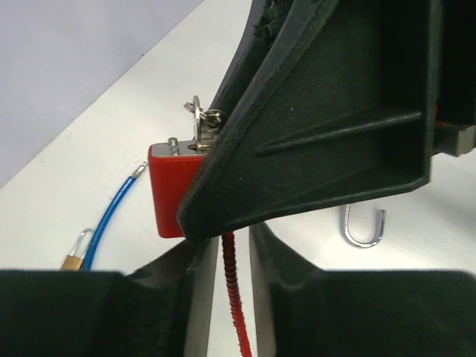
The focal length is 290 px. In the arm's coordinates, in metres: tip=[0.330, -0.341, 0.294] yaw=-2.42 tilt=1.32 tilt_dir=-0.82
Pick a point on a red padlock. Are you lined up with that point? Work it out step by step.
Red padlock: at (174, 163)
Where the gripper would land if lowered straight down: (232, 218)
Offset right in the picture ≈ -0.008 m
Offset up in the picture ≈ -0.005 m, ignoring height (the point only appears above the landing spot because of the viewpoint)
Picture right, in the arm's axes = (cos(yaw), sin(yaw)) = (cos(-2.42), sin(-2.42)) = (-0.751, -0.661)
Picture up, in the arm's axes = (-sin(yaw), cos(yaw)) = (0.661, -0.751)
Move = offset right × picture right + offset up × picture up = -0.008 × (-0.751, -0.661) + (-0.005) × (0.661, -0.751) = (0.003, 0.009) m
Target = tip + move = (0.330, -0.341) + (0.003, 0.009) = (0.333, -0.332) m
Length of the move = √(0.003² + 0.009²) = 0.009 m
Lined up (within 0.02 m)? 0.009 < 0.02, so yes
